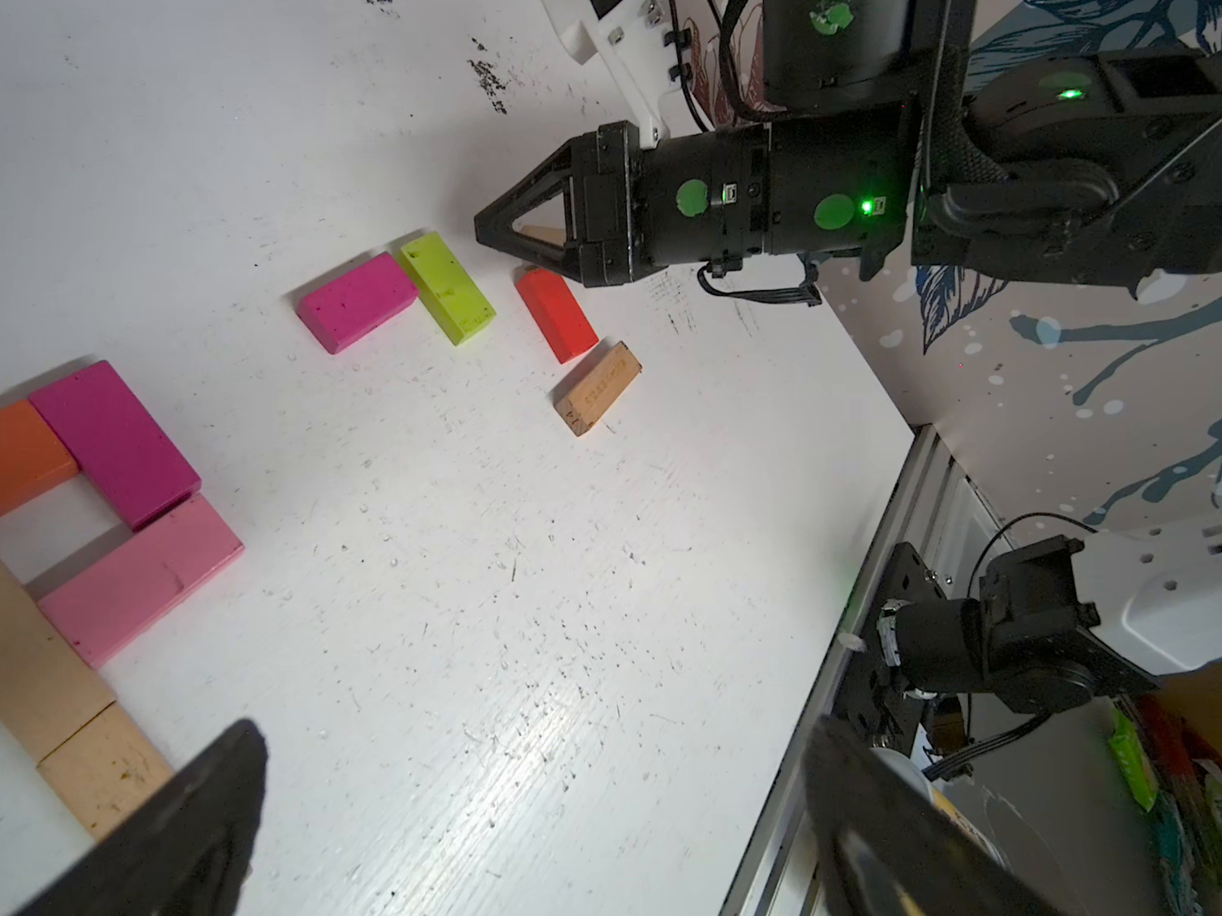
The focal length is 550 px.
Would a 0.04 metres slot accommodate the light pink block at (121, 595) widthwise? Return a boolean. True
Find which of the red block at (563, 311) and the light pink block at (121, 595) lies farther from the camera. red block
Depth reading at the lime green block at (450, 294)? (in meters) 0.321
